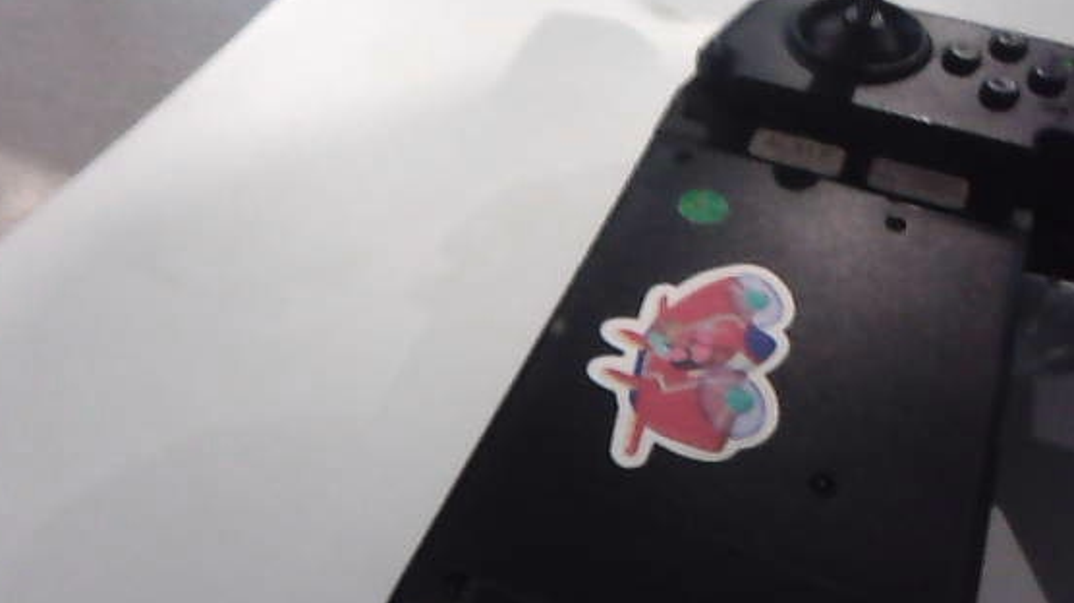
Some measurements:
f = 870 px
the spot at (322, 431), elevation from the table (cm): 0
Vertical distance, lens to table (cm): 15
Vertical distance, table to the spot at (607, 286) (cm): 3
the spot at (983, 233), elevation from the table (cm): 4
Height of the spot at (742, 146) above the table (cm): 3
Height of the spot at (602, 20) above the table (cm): 0
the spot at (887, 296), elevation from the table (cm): 3
